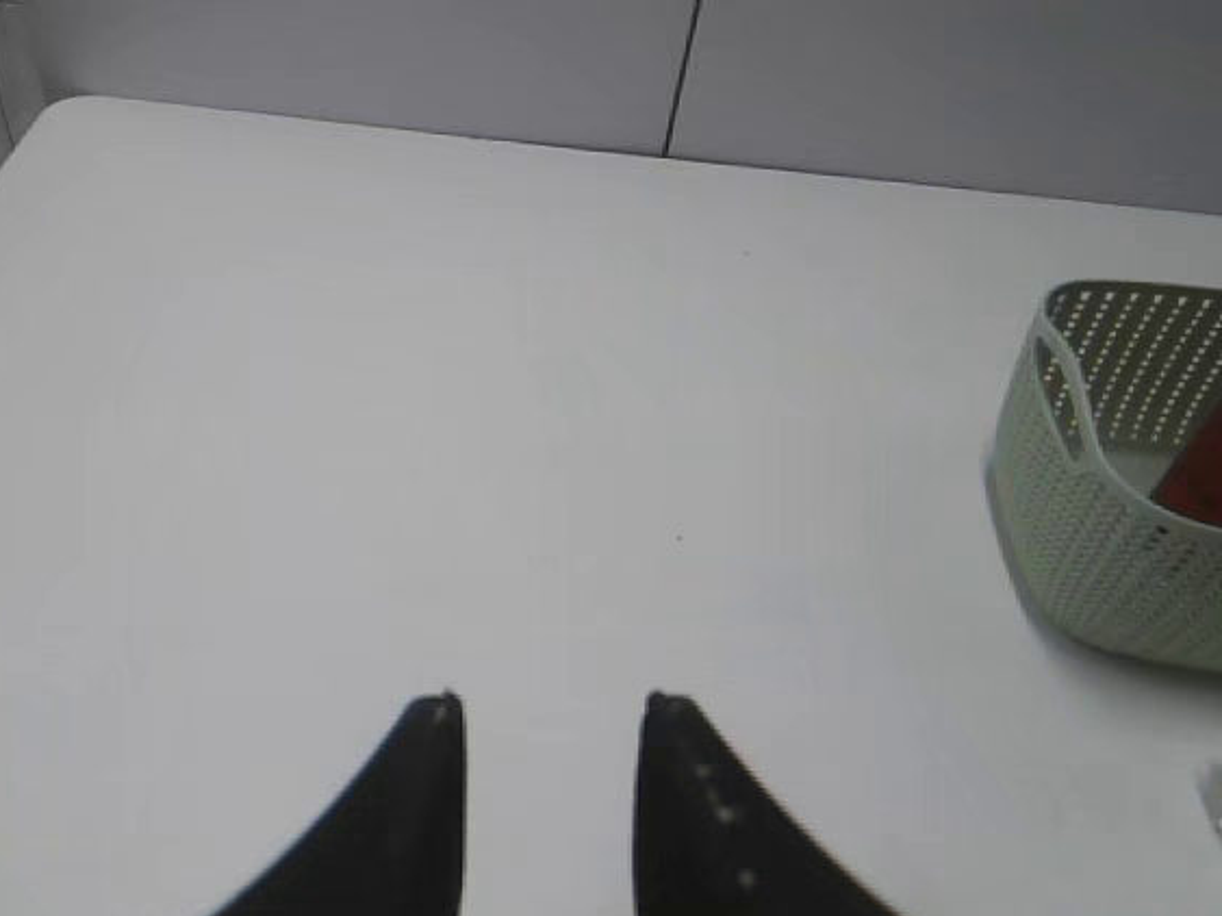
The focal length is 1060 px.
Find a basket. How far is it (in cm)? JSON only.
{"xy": [1103, 543], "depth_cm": 36.7}
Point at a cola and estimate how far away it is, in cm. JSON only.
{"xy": [1201, 467], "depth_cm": 40.2}
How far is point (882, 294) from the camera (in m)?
0.57
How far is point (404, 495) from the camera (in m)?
0.45
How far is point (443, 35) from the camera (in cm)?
62.4
